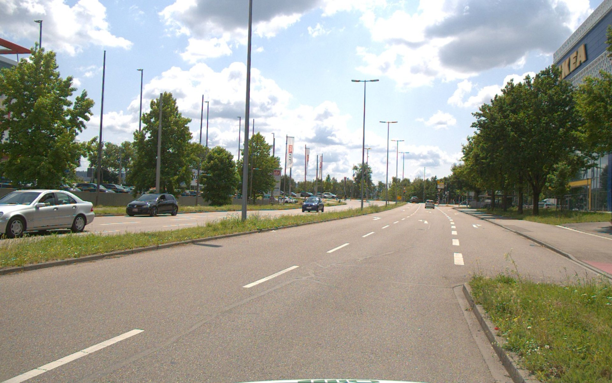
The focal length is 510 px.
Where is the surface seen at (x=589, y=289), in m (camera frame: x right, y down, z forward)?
(4.10, 1.42, 7.58)

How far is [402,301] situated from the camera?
310 inches

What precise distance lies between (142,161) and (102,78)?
10002 millimetres

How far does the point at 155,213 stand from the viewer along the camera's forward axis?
32.4m

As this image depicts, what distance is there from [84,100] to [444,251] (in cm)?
2927

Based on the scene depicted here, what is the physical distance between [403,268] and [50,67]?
3103 centimetres

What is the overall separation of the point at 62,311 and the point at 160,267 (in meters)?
3.76

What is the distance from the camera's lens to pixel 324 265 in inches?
456

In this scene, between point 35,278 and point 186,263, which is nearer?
point 35,278

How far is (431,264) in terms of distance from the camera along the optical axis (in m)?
12.6

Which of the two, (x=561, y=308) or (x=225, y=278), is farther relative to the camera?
(x=225, y=278)

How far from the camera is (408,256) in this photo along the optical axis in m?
14.2

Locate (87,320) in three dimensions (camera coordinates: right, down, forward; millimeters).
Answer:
(-2526, 1425, 5812)

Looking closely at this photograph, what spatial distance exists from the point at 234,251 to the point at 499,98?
164 ft

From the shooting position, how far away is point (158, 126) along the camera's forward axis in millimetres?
50831

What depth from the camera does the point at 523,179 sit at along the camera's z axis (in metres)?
65.1

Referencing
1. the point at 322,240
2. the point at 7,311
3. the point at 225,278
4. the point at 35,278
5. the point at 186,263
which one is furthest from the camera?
the point at 322,240

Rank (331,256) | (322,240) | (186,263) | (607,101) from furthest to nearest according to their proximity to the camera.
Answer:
(607,101) → (322,240) → (331,256) → (186,263)

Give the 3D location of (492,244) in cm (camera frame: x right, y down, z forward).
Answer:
(697, 203, 1973)

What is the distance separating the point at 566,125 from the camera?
60560mm

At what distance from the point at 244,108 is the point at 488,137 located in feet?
146

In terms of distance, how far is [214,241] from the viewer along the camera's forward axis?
14967 millimetres

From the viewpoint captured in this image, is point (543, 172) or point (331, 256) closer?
point (331, 256)
